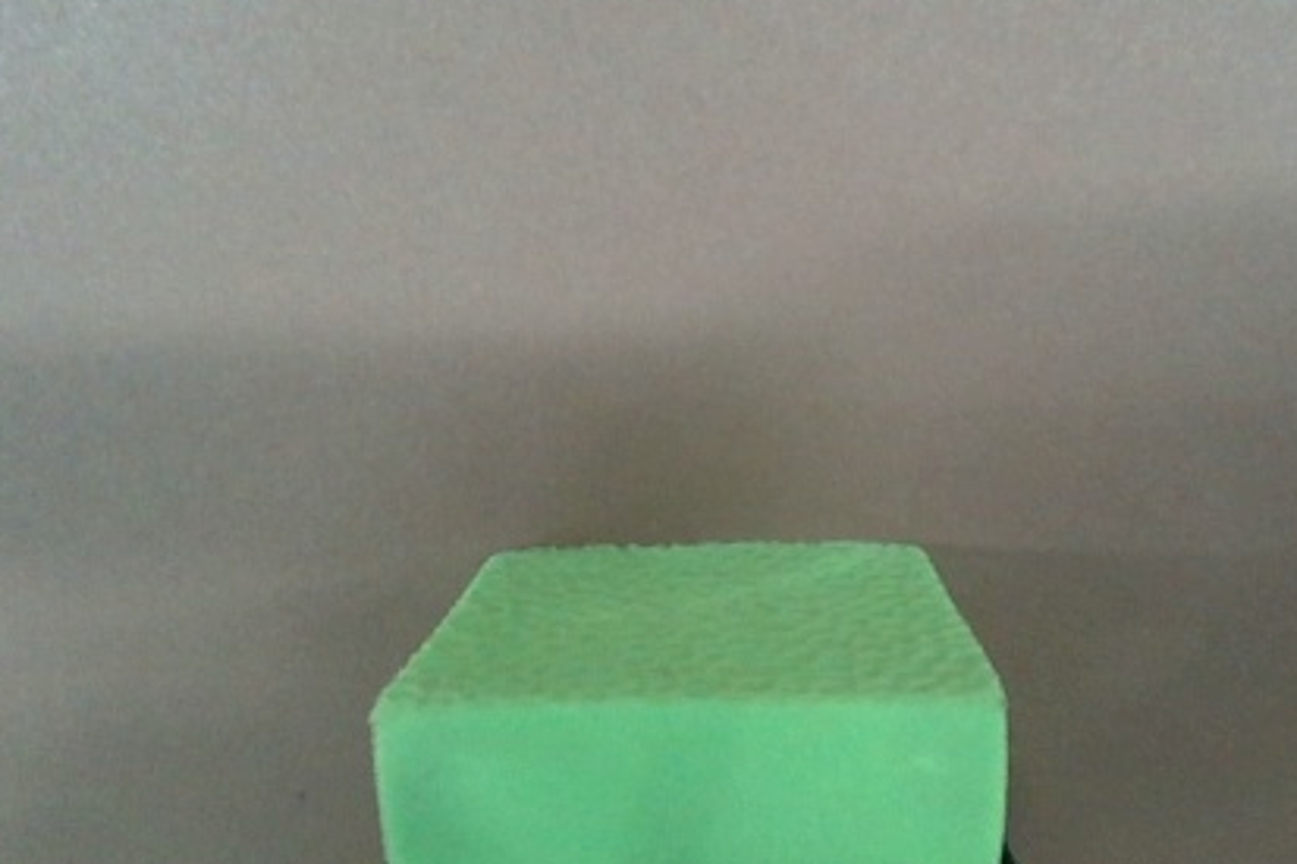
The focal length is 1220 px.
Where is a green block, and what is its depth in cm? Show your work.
Pixel: (695, 780)
Opposite edges: (387, 851), (1000, 851)
Span in pixels = 1000 - 387 = 613 px
True span: about 6.0 cm
Distance from the camera = focal length * true span / span in pixels = 1220 * 6.0 / 613 = 11.9 cm
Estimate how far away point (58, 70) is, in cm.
15.0
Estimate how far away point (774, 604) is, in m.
0.15
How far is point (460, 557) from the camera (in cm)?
16.7
